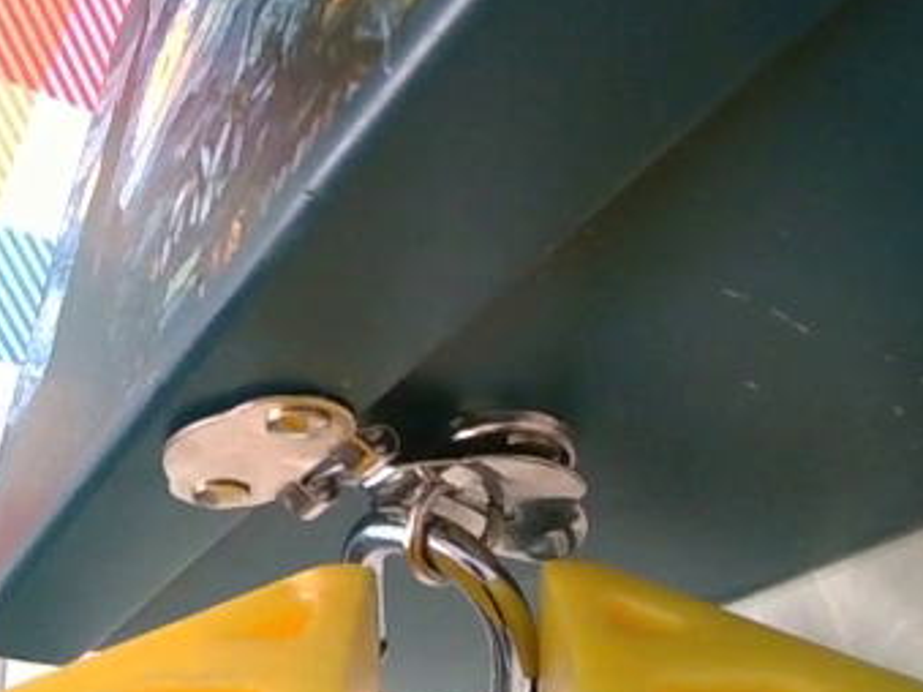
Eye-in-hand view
**Is the hasp at 491,469 at a distance of less than 3cm from the tips of the gripper fingers? Yes or no?**
Yes

**Fingertips to the padlock at 505,649: how far? (Unit: centimeters)**
0.6cm

